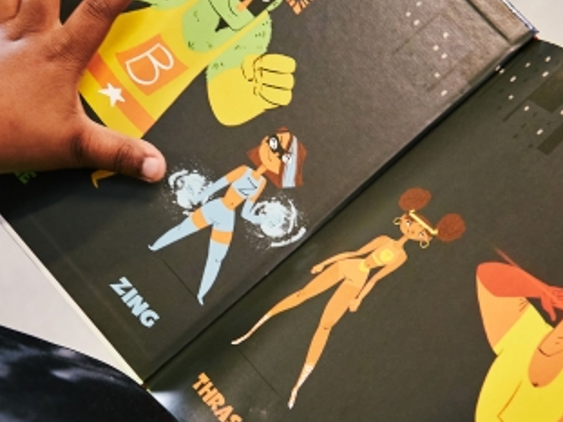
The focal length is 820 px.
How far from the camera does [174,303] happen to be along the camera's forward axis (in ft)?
1.84

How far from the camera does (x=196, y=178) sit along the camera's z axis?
58 cm

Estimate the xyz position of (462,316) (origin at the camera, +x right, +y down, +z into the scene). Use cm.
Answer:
(11, 7, 54)

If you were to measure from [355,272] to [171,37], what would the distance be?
8.6 inches

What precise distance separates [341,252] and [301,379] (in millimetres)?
90

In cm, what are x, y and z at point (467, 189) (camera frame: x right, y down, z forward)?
(12, -1, 57)

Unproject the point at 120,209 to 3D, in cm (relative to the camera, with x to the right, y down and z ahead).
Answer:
(-12, 0, 58)

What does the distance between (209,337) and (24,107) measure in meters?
0.21

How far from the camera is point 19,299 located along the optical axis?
3.82 feet

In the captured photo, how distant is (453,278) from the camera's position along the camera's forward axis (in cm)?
55

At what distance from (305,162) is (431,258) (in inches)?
4.2

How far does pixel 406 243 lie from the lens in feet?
1.84

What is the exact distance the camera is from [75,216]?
58cm

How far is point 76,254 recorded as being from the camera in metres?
0.57

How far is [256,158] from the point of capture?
1.91 ft

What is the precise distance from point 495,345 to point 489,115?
6.2 inches

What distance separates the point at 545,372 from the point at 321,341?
0.45 feet

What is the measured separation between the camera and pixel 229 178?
58cm
